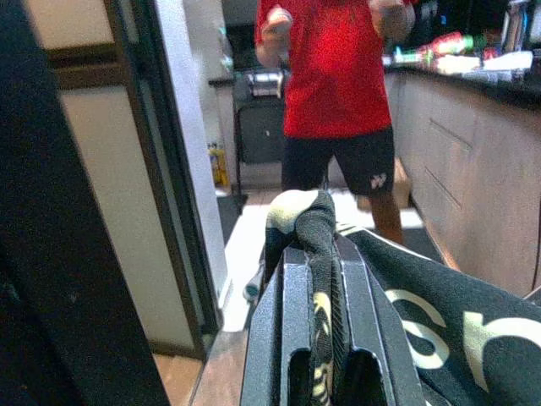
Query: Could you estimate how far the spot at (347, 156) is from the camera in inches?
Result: The depth is 46in.
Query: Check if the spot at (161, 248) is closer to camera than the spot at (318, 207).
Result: no
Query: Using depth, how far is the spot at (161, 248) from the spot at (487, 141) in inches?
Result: About 42in, straight-line.
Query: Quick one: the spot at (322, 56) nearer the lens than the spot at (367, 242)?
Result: no
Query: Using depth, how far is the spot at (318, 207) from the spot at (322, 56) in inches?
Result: Around 40in.
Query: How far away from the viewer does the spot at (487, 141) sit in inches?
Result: The spot at (487, 141) sits about 44in away.
